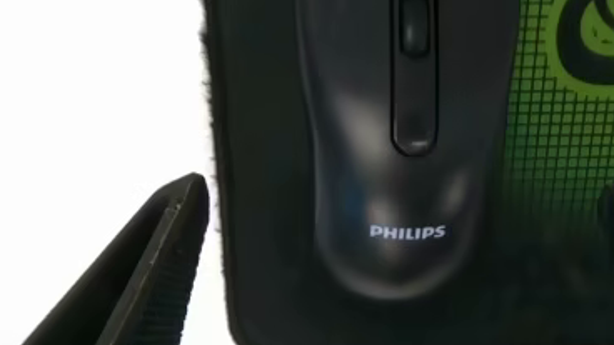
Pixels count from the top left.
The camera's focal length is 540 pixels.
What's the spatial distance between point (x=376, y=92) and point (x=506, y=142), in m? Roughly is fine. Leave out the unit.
0.06
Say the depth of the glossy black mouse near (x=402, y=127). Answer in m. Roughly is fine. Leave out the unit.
0.14
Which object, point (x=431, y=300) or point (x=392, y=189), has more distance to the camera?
point (x=431, y=300)
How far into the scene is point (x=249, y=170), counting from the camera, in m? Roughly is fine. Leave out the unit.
0.17
